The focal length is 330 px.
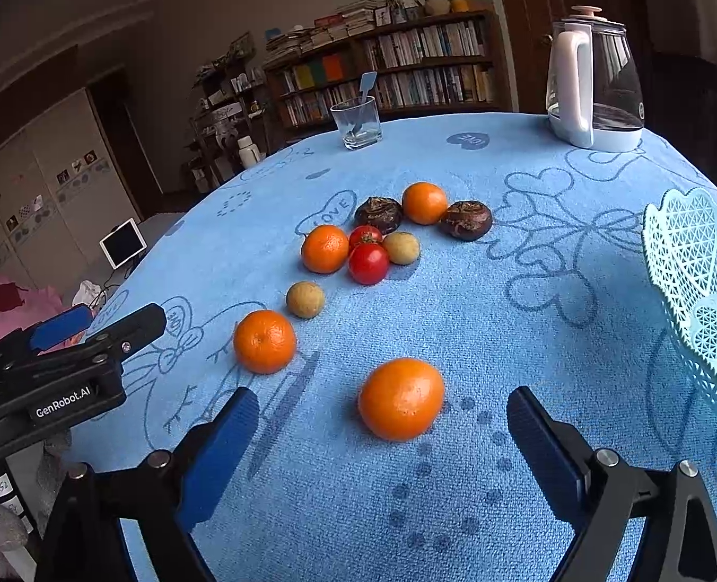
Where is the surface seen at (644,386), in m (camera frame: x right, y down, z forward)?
(0.145, 0.048, 0.112)

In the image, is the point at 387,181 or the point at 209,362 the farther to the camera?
the point at 387,181

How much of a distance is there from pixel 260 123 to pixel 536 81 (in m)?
1.831

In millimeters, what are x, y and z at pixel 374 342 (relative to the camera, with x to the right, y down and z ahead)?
(9, 30, 191)

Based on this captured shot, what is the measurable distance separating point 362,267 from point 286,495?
0.497ft

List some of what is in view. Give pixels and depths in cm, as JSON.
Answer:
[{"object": "spoon", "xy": [357, 124], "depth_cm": 46.4}, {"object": "kettle", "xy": [593, 87], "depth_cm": 26.4}, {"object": "small tan fruit", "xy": [305, 300], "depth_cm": 21.4}, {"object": "blue towel-covered table", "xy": [437, 511], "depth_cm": 10.8}, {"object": "large orange", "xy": [401, 398], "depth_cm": 13.0}]

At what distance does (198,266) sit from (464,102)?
1682mm

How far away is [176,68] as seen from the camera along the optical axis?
2.537 metres

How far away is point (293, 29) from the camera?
1.617 metres

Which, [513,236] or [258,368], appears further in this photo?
[513,236]

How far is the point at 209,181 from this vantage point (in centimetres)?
296.3

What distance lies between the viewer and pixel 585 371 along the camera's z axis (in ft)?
0.438

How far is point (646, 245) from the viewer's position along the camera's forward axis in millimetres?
110

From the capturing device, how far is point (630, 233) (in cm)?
19.0

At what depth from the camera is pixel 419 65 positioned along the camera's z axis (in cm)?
143.8

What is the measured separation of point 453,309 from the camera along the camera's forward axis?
0.193m

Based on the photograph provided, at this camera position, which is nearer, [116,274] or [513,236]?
[513,236]

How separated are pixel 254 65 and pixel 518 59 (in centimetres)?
201.1
